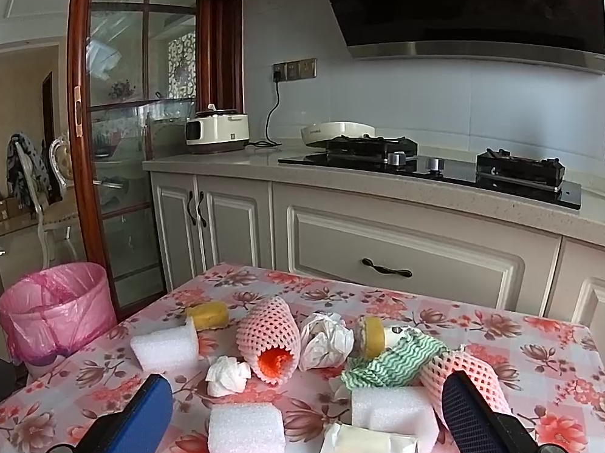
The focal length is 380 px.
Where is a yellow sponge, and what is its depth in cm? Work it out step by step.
Location: (209, 315)
Opposite edges: (191, 320), (228, 312)
Span in the image = √((228 − 191)² + (320 − 312)²) = 38 px
True span ≈ 6.1 cm
Distance from the camera = focal length × true span / span in the image = 380 × 6.1 / 38 = 61.0 cm
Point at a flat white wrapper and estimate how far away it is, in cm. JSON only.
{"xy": [369, 447], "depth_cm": 34.1}
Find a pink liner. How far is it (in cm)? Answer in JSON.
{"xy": [54, 310], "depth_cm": 49.8}
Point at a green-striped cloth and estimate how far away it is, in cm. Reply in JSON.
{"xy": [390, 365], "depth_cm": 38.3}
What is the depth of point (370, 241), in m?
0.846
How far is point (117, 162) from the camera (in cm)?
148.4
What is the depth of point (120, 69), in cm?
133.2
